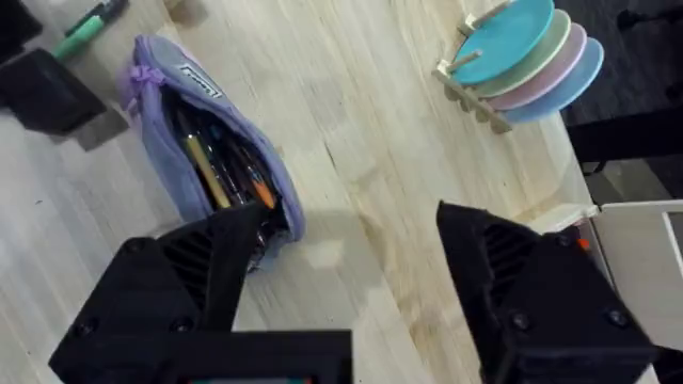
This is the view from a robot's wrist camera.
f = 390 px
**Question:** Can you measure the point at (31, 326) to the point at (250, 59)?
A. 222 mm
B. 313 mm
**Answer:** B

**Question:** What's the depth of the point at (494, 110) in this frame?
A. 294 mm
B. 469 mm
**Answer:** B

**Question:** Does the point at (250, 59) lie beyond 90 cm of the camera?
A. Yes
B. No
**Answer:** B

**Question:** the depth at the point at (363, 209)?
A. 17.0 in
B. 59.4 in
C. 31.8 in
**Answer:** A

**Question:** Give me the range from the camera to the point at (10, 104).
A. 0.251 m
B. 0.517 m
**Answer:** A

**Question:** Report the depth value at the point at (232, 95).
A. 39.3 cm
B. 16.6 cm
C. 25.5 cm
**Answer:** A

